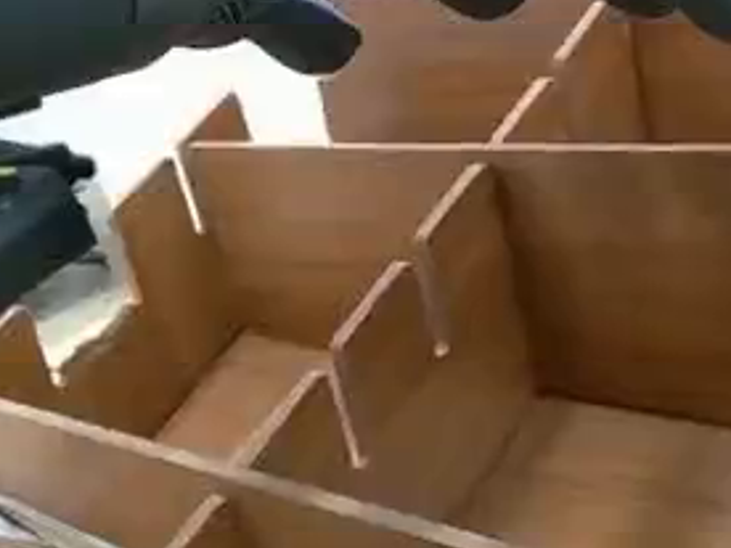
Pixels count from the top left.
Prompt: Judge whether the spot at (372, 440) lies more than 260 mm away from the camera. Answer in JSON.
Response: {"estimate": false}

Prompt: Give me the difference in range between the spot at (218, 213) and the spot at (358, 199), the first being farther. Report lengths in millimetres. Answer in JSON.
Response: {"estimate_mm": 39}

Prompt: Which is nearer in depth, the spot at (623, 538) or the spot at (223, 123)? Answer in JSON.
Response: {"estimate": "spot at (623, 538)"}

